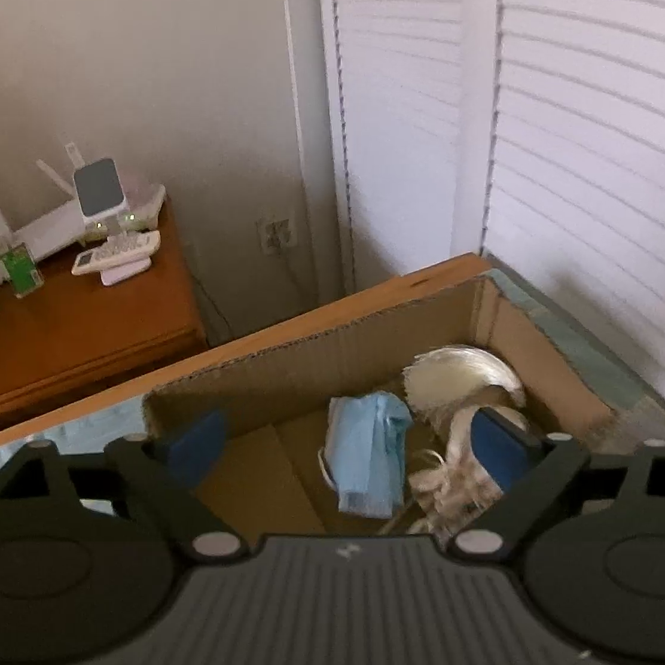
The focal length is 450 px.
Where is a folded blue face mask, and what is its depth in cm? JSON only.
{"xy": [368, 452], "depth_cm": 23.1}
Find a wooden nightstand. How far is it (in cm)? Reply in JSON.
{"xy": [54, 336], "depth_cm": 46.1}
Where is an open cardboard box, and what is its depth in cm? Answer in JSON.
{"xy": [293, 362], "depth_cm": 26.0}
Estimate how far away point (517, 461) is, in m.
0.10
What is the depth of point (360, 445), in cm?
23.6
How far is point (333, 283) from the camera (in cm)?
103.4
